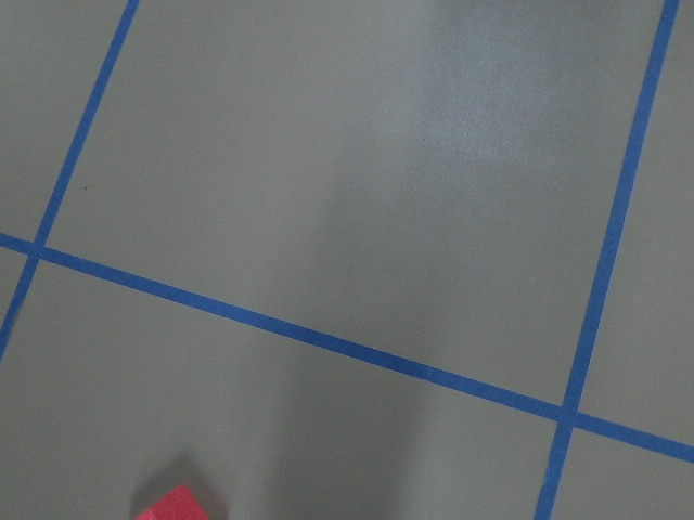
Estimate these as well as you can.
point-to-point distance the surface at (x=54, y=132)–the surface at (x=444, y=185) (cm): 30.9
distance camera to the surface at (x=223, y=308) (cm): 36.4
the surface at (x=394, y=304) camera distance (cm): 35.2
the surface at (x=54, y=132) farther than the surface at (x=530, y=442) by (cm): 6.8
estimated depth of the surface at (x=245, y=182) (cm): 37.6
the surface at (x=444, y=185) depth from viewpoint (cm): 36.0
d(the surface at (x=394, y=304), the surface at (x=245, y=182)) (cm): 14.4
